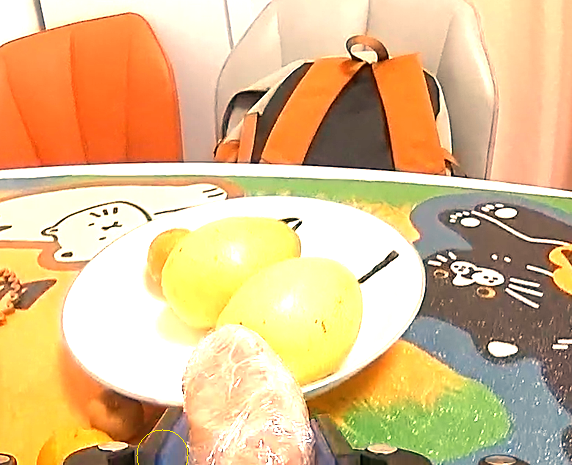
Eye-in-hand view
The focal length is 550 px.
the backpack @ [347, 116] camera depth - 76.6cm.
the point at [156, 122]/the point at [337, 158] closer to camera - The point at [337, 158].
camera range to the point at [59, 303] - 37.1cm.
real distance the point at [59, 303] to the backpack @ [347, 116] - 51.5cm.
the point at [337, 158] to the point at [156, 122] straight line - 49.7cm.
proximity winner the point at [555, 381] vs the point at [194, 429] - The point at [194, 429].
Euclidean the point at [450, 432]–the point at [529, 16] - 138.9cm.
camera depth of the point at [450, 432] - 24.1cm.
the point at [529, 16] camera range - 129.9cm.
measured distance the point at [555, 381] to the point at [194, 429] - 21.6cm.
